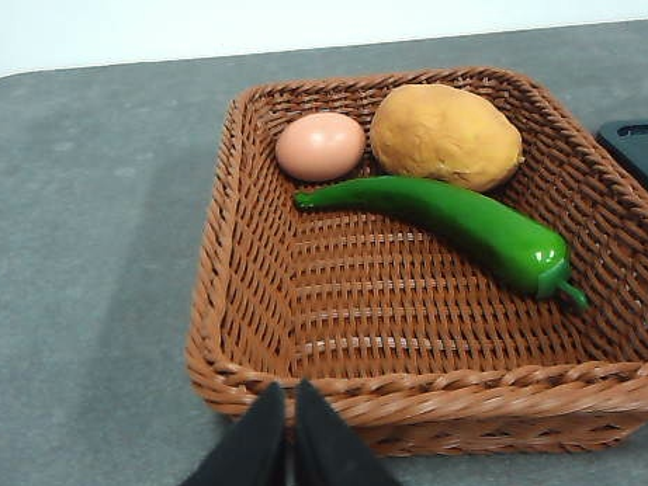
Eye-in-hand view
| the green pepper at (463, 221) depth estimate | 32 centimetres |
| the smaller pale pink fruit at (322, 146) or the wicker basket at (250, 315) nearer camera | the wicker basket |
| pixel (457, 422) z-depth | 22 centimetres |
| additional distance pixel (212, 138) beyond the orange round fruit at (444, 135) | 15 centimetres |
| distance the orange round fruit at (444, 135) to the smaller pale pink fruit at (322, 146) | 8 centimetres |
